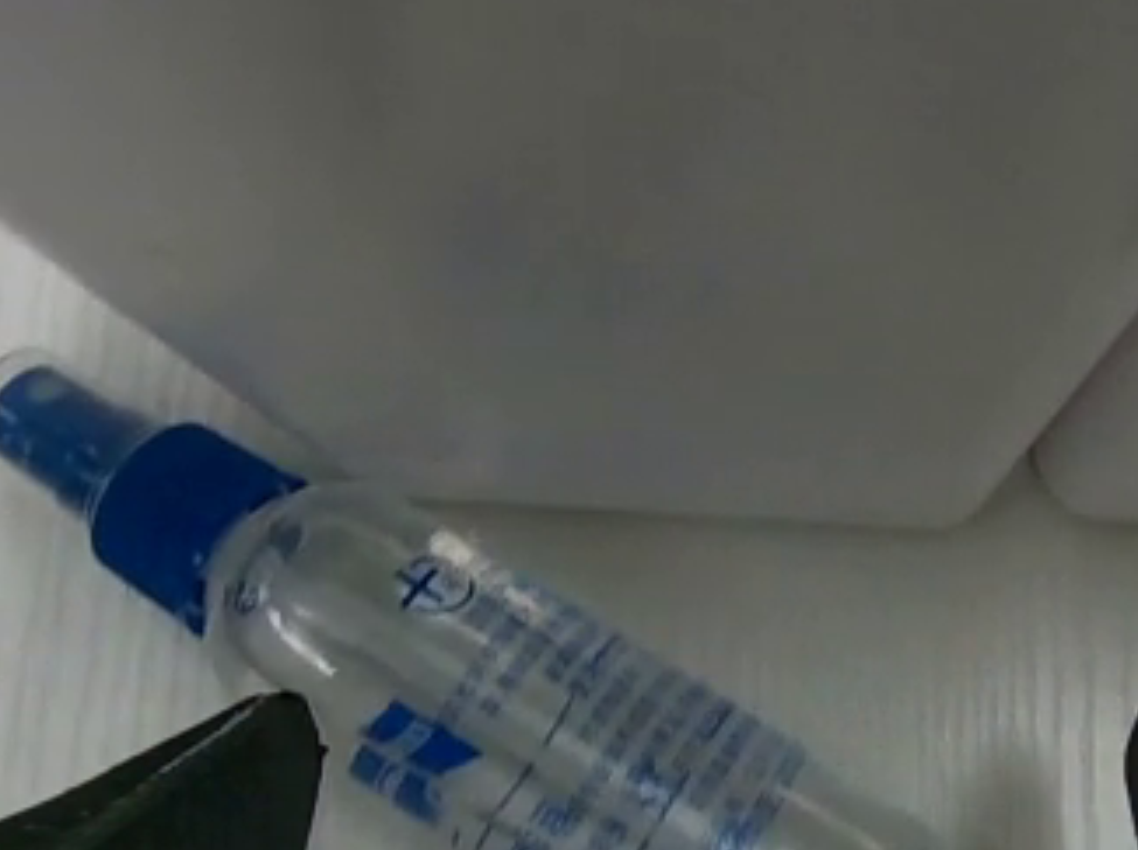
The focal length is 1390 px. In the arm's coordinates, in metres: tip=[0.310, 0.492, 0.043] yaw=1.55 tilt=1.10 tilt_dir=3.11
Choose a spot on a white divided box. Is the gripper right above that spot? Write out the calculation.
White divided box: at (590, 148)
Where the gripper would land: (713, 737)
Error right in the image ≈ -0.007 m
Error up in the image ≈ 0.027 m
Image right, in the arm's axes = (cos(yaw), sin(yaw)) = (cos(1.55), sin(1.55)) = (0.021, 1.000)
Image up, in the arm's axes = (-sin(yaw), cos(yaw)) = (-1.000, 0.021)
Move = error right × image right + error up × image up = -0.007 × (0.021, 1.000) + 0.027 × (-1.000, 0.021) = (-0.027, -0.006) m
Target = tip + move = (0.310, 0.492) + (-0.027, -0.006) = (0.283, 0.486) m
Length of the move = √((-0.027)² + (-0.006)²) = 0.028 m
Lined up (within 0.02 m)? 0.028 ≥ 0.02, so no
